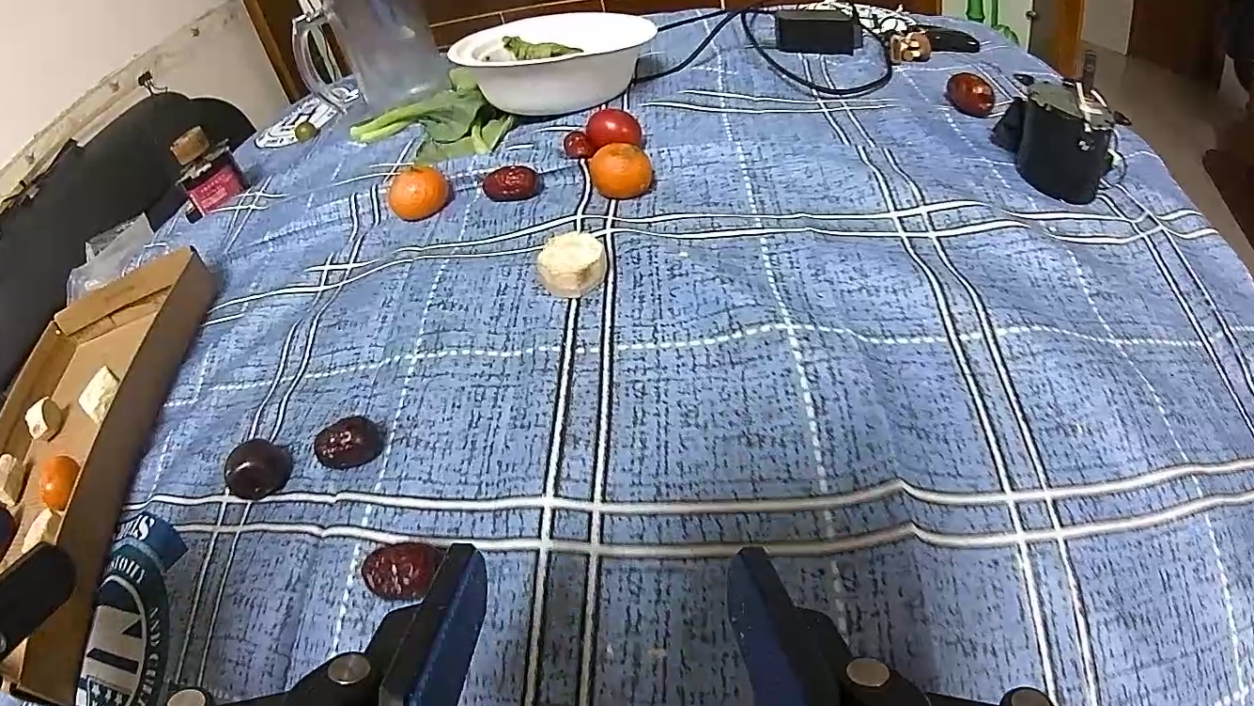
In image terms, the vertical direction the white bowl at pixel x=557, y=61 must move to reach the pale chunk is down.
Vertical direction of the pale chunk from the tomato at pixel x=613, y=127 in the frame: down
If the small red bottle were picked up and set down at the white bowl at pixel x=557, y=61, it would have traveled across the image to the right.
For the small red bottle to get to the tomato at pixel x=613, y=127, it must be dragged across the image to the right.
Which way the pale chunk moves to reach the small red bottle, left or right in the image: left.
